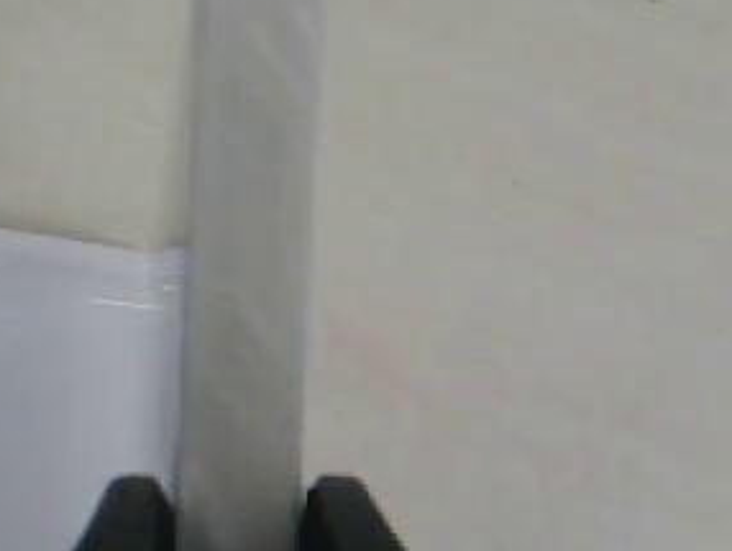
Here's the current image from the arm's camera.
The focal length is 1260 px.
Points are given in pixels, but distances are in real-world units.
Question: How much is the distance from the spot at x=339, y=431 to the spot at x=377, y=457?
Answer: 1.5 cm.

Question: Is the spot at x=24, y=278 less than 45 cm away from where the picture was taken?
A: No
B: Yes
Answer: B

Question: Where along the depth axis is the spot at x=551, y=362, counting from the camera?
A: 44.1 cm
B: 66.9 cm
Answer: A

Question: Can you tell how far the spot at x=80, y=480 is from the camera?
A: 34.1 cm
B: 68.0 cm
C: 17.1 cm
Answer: A

